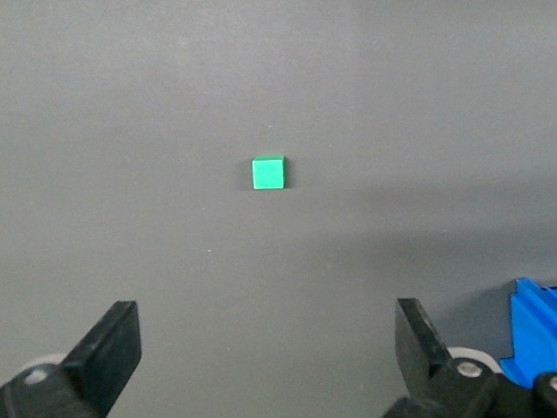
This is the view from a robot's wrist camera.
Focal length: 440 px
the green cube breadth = 4.0 cm
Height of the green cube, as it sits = 1.7 cm
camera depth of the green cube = 54.9 cm
